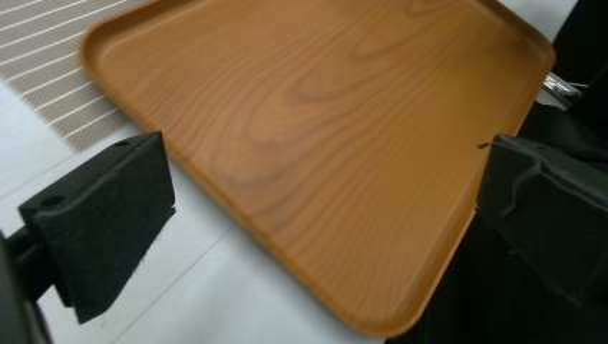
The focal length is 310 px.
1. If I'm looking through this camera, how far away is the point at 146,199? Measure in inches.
3.0
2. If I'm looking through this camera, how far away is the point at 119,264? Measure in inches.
2.7
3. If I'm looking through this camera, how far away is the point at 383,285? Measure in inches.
7.1
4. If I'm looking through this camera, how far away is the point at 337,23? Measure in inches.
10.7
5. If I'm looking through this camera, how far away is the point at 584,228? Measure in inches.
2.3
